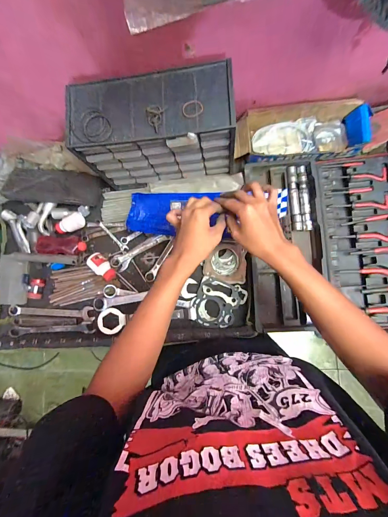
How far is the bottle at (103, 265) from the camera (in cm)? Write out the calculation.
Edges: (90, 255), (113, 279)
Actual size parallel to the image plane ≈ 8.1 cm
Apparent size = √((113 − 90)² + (279 − 255)²) = 33 px
Focal length ≈ 240 px
Distance from the camera = focal length × actual size / apparent size = 240 × 8.1 / 33 = 58.9 cm
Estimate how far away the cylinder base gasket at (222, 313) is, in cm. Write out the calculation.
Edges: (188, 313), (233, 313)
Actual size parallel to the image plane ≈ 10.7 cm
Apparent size = 233 − 188 = 45 px
Distance from the camera = focal length × actual size / apparent size = 240 × 10.7 / 45 = 57.1 cm
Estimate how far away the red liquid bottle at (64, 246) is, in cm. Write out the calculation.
Edges: (36, 245), (86, 245)
Actual size parallel to the image plane ≈ 12.9 cm
Apparent size = 86 − 36 = 50 px
Distance from the camera = focal length × actual size / apparent size = 240 × 12.9 / 50 = 61.9 cm
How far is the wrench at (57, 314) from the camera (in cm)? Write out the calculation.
Edges: (8, 311), (93, 311)
Actual size parallel to the image plane ≈ 21.6 cm
Apparent size = 93 − 8 = 85 px
Distance from the camera = focal length × actual size / apparent size = 240 × 21.6 / 85 = 61.0 cm
